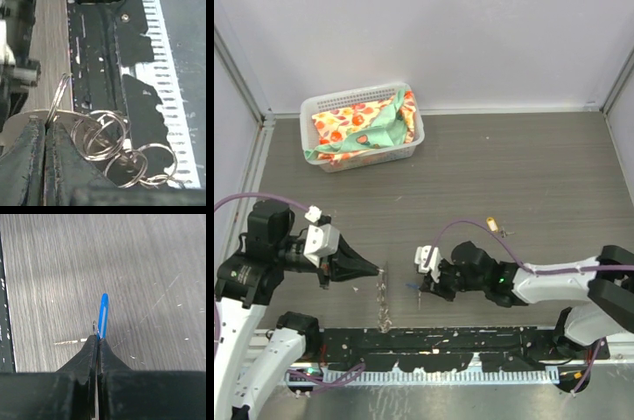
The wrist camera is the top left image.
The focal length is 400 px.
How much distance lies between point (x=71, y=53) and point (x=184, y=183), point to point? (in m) 0.201
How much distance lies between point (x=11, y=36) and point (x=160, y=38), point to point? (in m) 0.266
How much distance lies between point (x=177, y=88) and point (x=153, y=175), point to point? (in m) 0.117
